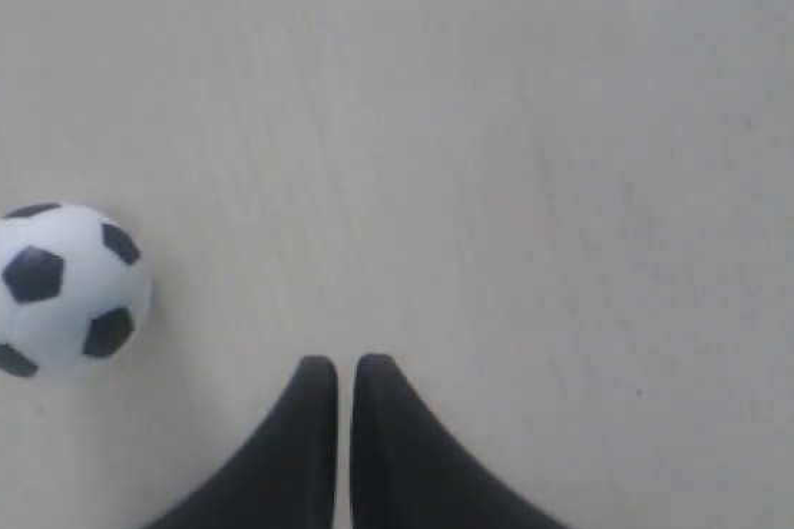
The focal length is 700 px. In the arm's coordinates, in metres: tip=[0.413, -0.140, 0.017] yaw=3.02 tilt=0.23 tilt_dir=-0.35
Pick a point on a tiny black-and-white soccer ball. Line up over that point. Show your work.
Tiny black-and-white soccer ball: pixel (55, 281)
Going straight down, the gripper lands at: (389, 355)
Gap right in the picture: about -0.056 m
Gap up in the picture: about 0.023 m
Picture right, in the arm's axes = (cos(yaw), sin(yaw)) = (cos(3.02), sin(3.02)) = (-0.993, 0.121)
Picture up, in the arm's axes = (-sin(yaw), cos(yaw)) = (-0.121, -0.993)
Move = gap right * picture right + gap up * picture up = -0.056 * (-0.993, 0.121) + 0.023 * (-0.121, -0.993) = (0.053, -0.030) m
New position = tip + move = (0.413, -0.140) + (0.053, -0.030) = (0.466, -0.170) m
Distance to move = sqrt(0.053^2 + (-0.030)^2) = 0.061 m
Lined up before moving (within 0.02 m)? 0.061 >= 0.02, so no
